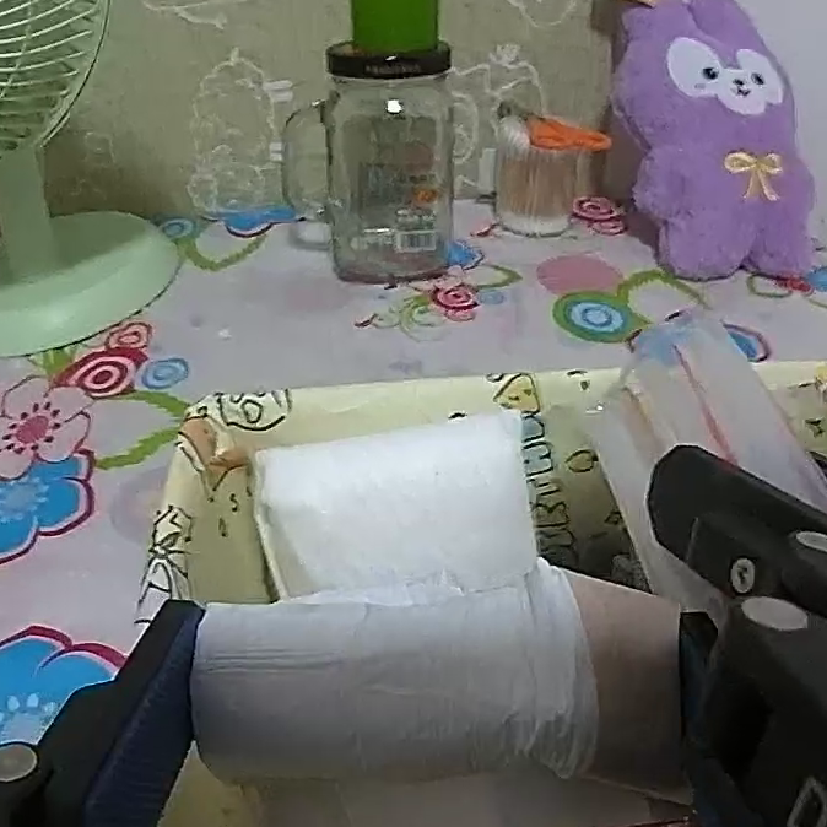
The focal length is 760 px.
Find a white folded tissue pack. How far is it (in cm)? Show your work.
Position in the image: (394, 511)
Endpoints: (261, 537), (527, 496)
Size in the image = √((527 − 261)² + (537 − 496)²) = 269 px
Actual size ≈ 6.7 cm
Distance = focal length × actual size / size in the image = 760 × 6.7 / 269 = 18.9 cm
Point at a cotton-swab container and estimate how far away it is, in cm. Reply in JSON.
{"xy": [533, 179], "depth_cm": 48.5}
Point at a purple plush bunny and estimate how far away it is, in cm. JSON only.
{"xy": [717, 136], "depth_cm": 43.7}
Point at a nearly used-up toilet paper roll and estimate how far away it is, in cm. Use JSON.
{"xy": [412, 695], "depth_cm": 9.3}
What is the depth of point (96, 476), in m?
0.313
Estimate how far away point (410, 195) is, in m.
0.419
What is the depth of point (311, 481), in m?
0.182
